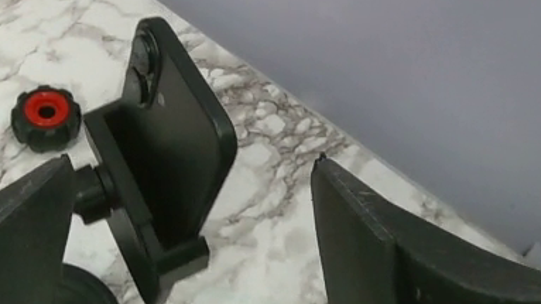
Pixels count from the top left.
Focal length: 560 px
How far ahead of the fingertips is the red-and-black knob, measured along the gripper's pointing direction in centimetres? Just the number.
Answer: 20.6
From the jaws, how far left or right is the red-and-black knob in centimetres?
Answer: left 13.5
